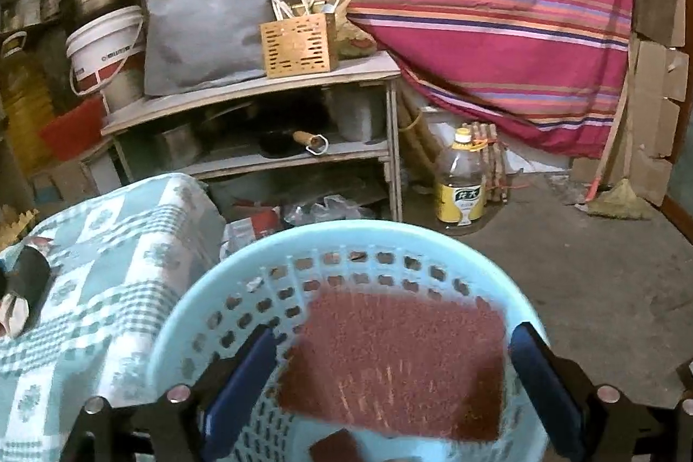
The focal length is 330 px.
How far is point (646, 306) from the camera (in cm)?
77.7
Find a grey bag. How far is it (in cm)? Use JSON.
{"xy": [206, 13], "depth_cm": 56.6}
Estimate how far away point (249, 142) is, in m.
0.865
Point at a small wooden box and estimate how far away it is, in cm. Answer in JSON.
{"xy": [296, 45], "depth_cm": 60.1}
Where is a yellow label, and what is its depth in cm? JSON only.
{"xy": [458, 203], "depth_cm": 100.3}
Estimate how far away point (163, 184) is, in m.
0.403
